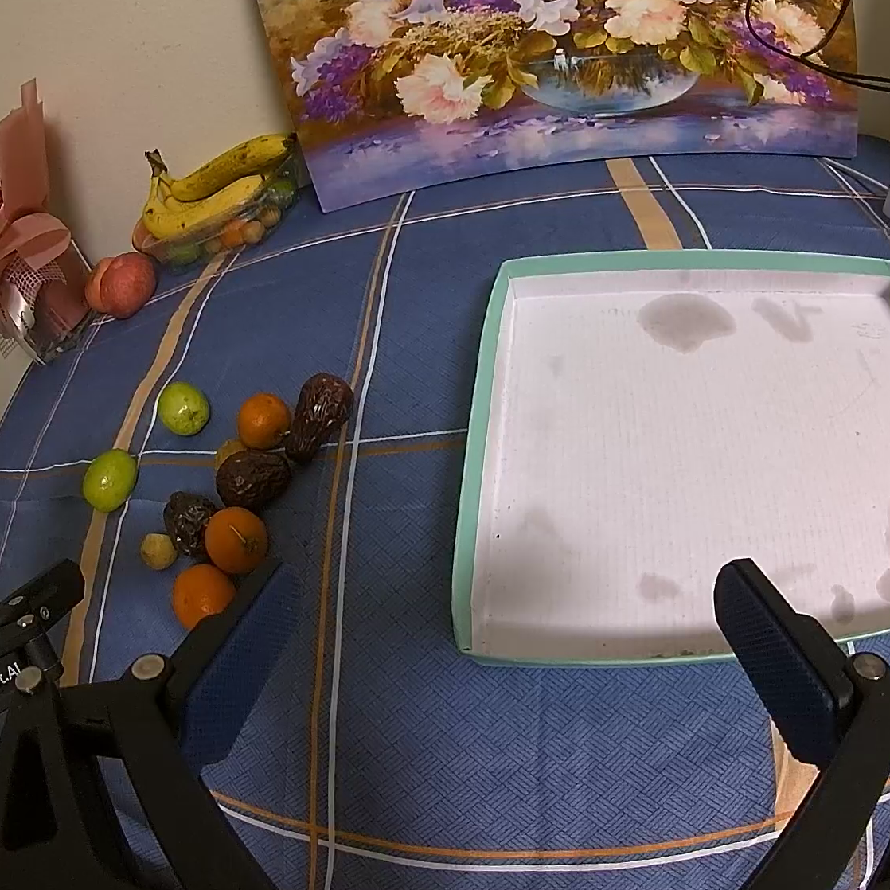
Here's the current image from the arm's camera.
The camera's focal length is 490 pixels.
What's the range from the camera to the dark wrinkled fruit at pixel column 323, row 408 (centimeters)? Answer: ~26.7 centimeters.
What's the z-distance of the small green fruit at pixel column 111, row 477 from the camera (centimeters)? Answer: ~26.7 centimeters.
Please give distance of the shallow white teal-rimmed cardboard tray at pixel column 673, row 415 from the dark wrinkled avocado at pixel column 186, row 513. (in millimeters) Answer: ~275 millimeters.
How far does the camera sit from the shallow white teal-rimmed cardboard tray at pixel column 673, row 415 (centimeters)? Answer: ~24.4 centimeters.
